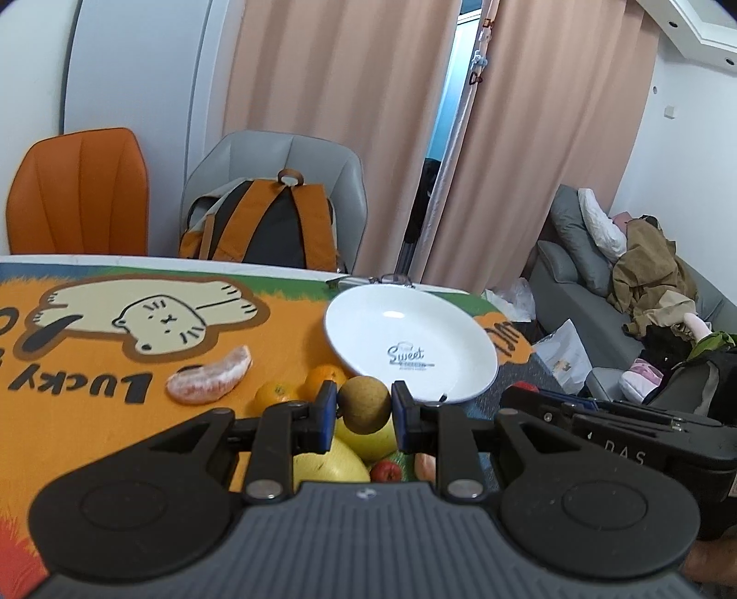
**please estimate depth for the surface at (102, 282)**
37.9 cm.

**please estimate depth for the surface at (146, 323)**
34.3 cm.

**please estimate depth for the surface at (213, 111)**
91.5 cm.

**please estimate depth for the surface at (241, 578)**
3.6 cm.

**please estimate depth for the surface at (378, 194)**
155.7 cm.

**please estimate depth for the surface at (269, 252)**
68.3 cm.

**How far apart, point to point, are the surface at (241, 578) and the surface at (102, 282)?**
49.7 cm.

